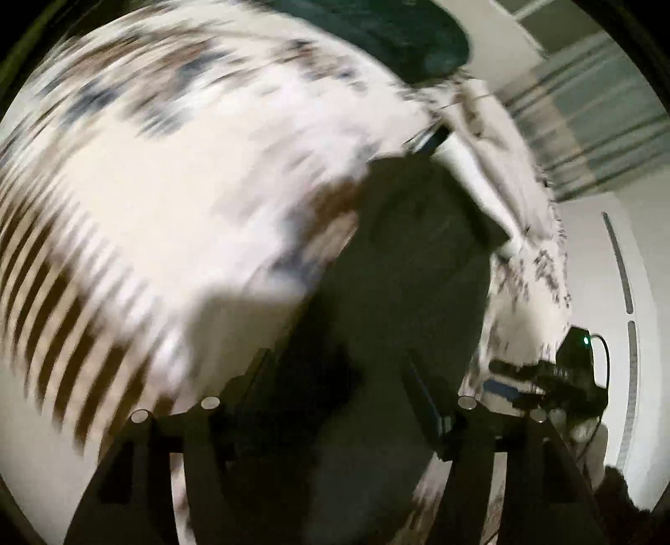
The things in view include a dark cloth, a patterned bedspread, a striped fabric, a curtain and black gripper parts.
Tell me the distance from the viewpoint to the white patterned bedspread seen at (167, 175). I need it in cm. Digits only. 18
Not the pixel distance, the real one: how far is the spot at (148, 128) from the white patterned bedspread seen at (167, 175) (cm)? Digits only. 8
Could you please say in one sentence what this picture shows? A black gripper is over a dark piece of fabric lying on a bed with a light, patterned cover.
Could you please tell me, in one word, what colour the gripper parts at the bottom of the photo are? Black
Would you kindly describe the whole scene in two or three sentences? This is a wide-angle, slightly blurred view of a bed with a pale cover that has dark and brown patterns, with a dark piece of fabric stretched across it. Black gripper parts are at the bottom, and brown and cream stripes are at the left. A grey-toned curtain hangs at the upper right, and another black device with a cable and a small green light is at the right.
